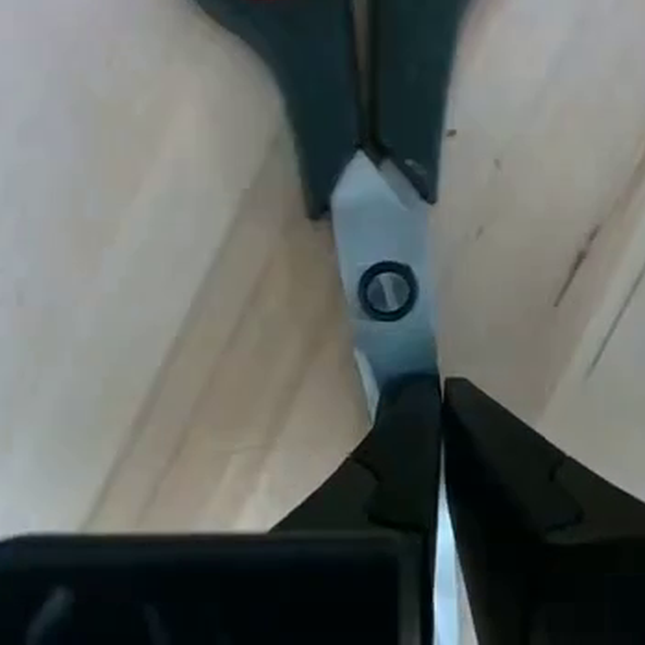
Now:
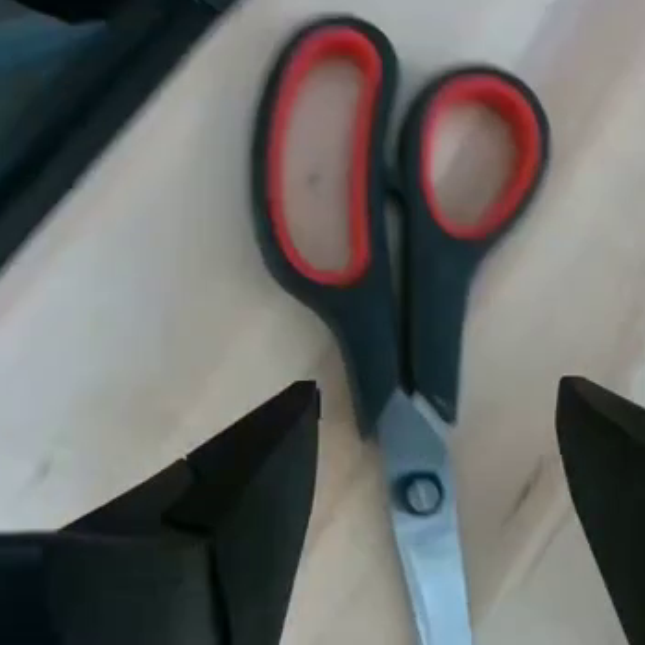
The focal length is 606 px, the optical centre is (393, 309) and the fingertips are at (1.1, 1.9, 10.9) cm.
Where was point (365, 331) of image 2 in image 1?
[313, 68]
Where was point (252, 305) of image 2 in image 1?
[184, 61]
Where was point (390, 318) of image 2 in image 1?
[349, 51]
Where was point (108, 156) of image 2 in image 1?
out of view
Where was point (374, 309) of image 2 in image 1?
[326, 38]
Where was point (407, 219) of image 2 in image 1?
out of view
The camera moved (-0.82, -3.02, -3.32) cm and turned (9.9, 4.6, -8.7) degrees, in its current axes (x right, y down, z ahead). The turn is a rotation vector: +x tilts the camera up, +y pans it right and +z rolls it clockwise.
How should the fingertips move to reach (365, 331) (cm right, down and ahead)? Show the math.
Match in image 1: (313, 68)
Lens distortion: small
With the camera's turn undone = (313, 68) rotated by (-9.9, -4.6, 8.7) degrees = (297, 168)
Parallax in y = 168 - 331 = -163 px
Pixels from centre = 168 - 309 = -141 px
Depth = (focal length * move down - pixels from centre * move ahead) / parallax = (606 * (-3.02) - (-141) * (-3.32)) / (-163) = (-1830.12 - 468.12) / (-163) = -2298.24 / (-163) = 14.1 cm
Right of the camera = (x - centre x) * depth / focal length = (365 - 393) * 14.1 / 606 = -0.7 cm
Down from the camera = (y - centre y) * depth / focal length = (331 - 309) * 14.1 / 606 = 0.5 cm
Offset = (right, down, depth) - fingertips = (-0.7, 0.5, 14.1) - (1.1, 1.9, 10.9) = (-1.8, -1.4, 3.2) cm
Would closing now pinch that exact spot? no
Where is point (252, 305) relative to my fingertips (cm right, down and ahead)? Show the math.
Match in image 1: (184, 61)
Lens distortion: small
With the camera's turn undone = (184, 61) rotated by (-9.9, -4.6, 8.7) degrees = (173, 140)
Parallax in y = 140 - 305 = -165 px
Pixels from centre = 140 - 309 = -169 px
Depth = (focal length * move down - pixels from centre * move ahead) / parallax = (606 * (-3.02) - (-169) * (-3.32)) / (-165) = (-1830.12 - 561.08) / (-165) = -2391.2 / (-165) = 14.5 cm
Right of the camera = (x - centre x) * depth / focal length = (252 - 393) * 14.5 / 606 = -3.4 cm
Down from the camera = (y - centre y) * depth / focal length = (305 - 309) * 14.5 / 606 = -0.1 cm
Offset = (right, down, depth) - fingertips = (-3.4, -0.1, 14.5) - (1.1, 1.9, 10.9) = (-4.5, -2.0, 3.6) cm
Would closing now pinch that exact spot? no
